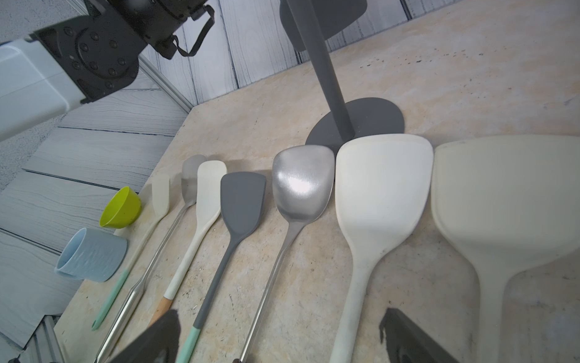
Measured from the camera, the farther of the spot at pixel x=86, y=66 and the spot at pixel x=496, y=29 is the spot at pixel x=496, y=29.
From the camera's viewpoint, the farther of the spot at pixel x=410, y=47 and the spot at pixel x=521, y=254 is the spot at pixel x=410, y=47.
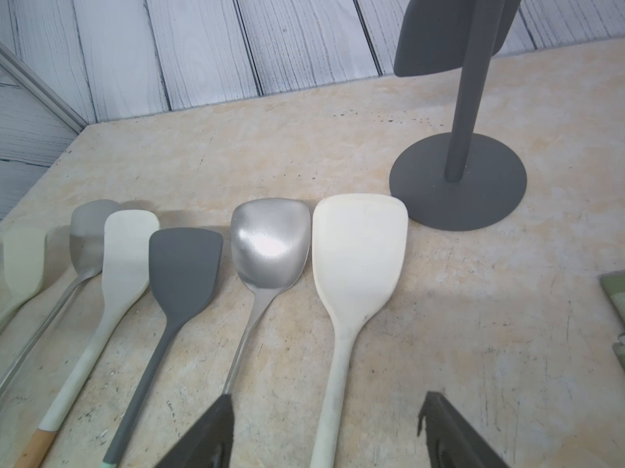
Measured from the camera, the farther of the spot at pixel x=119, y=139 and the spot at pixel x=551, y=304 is the spot at pixel x=119, y=139.
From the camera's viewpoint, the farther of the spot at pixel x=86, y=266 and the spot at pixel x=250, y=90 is the spot at pixel x=250, y=90.
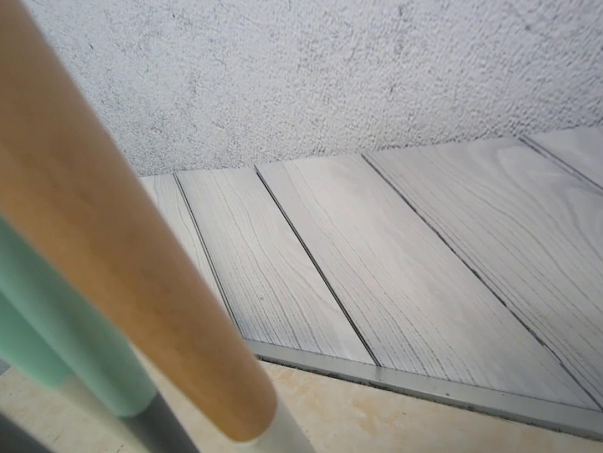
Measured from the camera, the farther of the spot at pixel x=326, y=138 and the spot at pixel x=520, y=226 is the spot at pixel x=326, y=138.
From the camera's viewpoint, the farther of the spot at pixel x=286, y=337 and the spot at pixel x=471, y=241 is the spot at pixel x=286, y=337.
